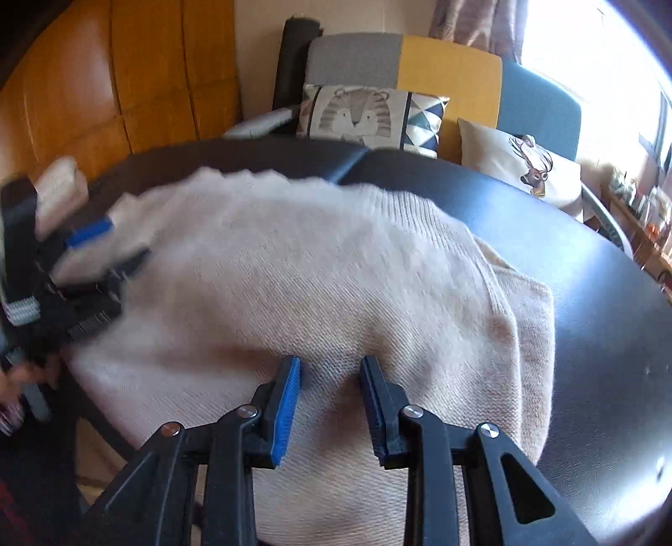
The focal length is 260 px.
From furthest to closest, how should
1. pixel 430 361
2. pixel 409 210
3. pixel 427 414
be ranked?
pixel 409 210 → pixel 430 361 → pixel 427 414

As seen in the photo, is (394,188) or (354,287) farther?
(394,188)

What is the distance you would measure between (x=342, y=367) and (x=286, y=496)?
0.068m

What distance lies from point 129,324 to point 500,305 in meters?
0.254

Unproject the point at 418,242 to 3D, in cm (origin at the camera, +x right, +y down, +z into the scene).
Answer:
(6.5, -3.8, 18.3)

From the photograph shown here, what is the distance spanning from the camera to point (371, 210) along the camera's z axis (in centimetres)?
20.7

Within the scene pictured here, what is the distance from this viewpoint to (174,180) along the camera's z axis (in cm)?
36.7

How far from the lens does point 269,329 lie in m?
0.131

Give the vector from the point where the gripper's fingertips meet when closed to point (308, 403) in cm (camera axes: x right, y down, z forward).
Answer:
(-1.2, 1.5, -1.6)

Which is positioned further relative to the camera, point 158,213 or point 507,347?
point 158,213

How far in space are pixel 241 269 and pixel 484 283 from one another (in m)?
0.164

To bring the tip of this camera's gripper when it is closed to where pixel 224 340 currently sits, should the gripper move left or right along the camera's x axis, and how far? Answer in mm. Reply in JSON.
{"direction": "left", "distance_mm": 59}

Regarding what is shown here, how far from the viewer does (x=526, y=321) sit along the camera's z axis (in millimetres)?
145

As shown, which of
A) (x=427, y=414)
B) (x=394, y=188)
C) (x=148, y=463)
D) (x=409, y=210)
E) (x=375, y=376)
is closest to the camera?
(x=148, y=463)

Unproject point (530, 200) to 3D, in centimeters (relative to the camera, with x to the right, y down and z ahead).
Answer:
(35.8, -16.7, 33.9)

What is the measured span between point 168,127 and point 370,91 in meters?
0.862

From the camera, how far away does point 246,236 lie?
17.5 cm

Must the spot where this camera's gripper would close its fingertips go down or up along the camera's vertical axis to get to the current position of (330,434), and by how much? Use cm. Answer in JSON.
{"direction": "down", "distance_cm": 2.6}

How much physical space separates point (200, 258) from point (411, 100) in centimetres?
84.8

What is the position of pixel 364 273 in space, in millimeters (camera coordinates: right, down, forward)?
(20, -12, 154)

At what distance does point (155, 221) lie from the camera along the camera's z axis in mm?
215

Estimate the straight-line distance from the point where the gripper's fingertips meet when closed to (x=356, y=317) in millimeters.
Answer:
27

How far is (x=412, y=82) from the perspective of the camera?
2.160 ft

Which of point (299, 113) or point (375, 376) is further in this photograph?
point (299, 113)

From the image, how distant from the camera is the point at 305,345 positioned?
12.7cm

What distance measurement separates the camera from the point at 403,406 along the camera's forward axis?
83 millimetres

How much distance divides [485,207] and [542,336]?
0.230 metres
